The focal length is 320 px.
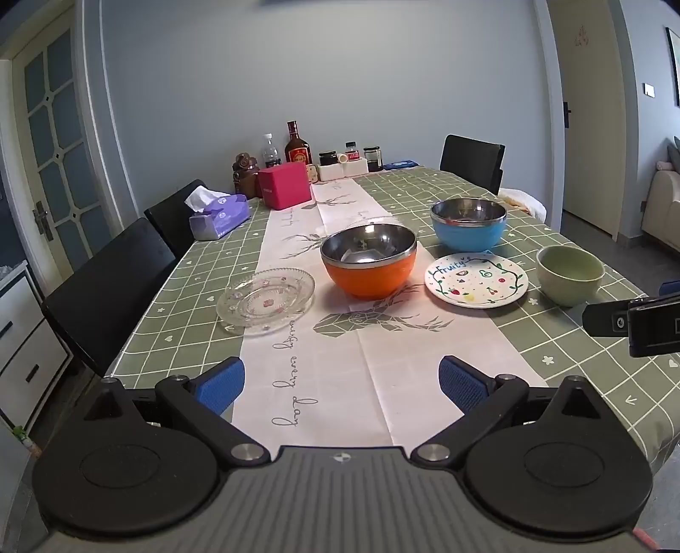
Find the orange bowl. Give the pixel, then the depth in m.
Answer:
[369, 267], 0.373 m

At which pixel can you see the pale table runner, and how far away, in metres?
[340,374], 0.319 metres

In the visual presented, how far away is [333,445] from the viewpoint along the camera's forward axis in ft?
0.81

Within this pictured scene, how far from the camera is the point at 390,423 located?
10.09 inches

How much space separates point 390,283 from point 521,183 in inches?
56.10

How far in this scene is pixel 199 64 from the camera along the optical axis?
96.9cm

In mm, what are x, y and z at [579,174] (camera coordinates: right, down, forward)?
(2162, -990, 2140)

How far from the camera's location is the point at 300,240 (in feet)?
2.19

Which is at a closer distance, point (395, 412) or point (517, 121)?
point (395, 412)

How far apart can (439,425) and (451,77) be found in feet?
4.64

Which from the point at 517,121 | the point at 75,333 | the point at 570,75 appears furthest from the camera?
the point at 570,75

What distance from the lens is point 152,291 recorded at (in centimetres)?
59.4

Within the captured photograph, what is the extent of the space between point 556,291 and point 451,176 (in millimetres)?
771

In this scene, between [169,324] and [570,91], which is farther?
[570,91]

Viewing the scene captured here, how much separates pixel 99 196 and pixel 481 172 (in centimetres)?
169.0

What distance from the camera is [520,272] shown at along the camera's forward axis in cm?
40.2

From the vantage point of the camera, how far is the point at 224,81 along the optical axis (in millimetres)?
1025

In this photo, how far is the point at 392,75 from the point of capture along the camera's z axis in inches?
43.38

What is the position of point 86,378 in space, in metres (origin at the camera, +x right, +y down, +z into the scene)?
(-1.540, 0.570, 1.397)
